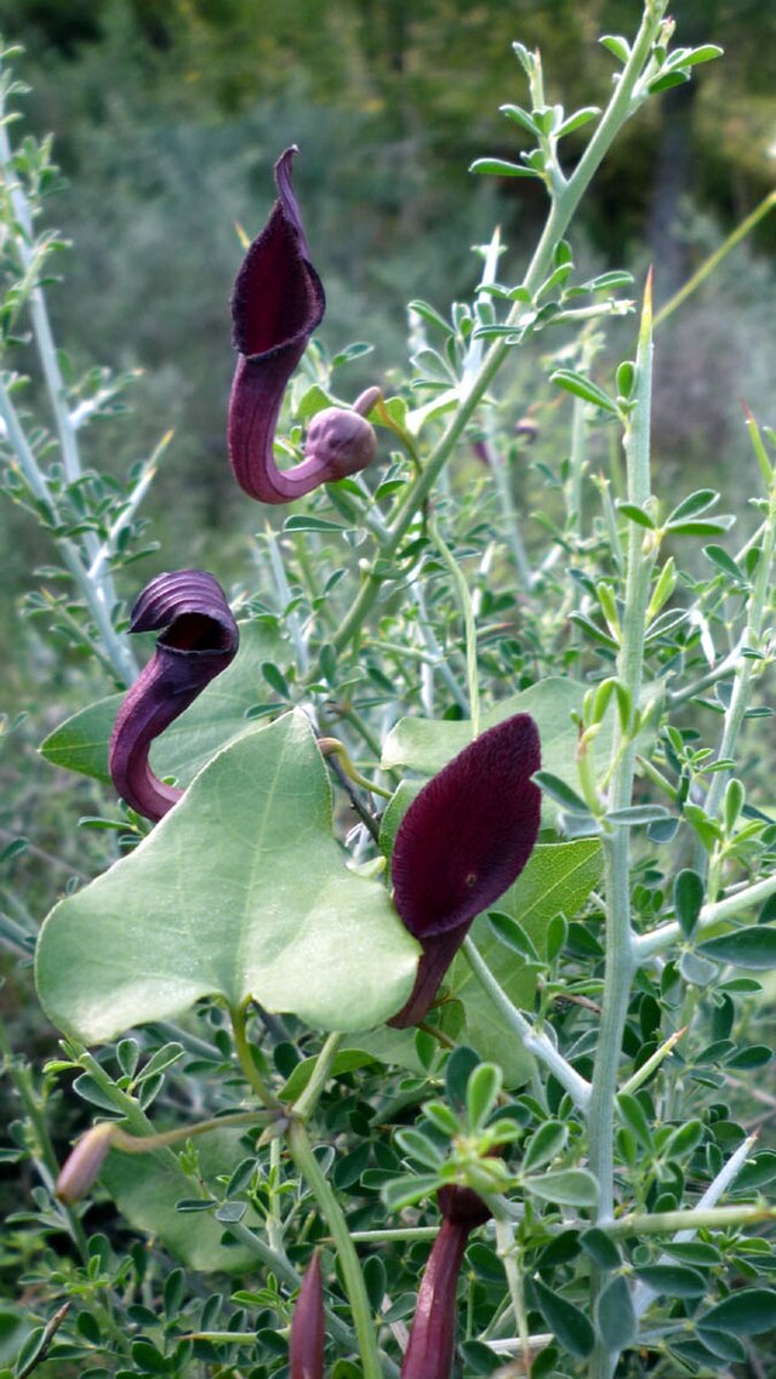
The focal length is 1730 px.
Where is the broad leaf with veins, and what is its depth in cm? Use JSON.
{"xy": [232, 908], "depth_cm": 18.8}
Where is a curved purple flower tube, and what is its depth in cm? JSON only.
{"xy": [275, 358], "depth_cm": 21.8}
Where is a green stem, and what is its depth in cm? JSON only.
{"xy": [467, 622], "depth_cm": 21.4}
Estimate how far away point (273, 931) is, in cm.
18.6
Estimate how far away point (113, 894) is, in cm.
18.7
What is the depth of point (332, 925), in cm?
18.4
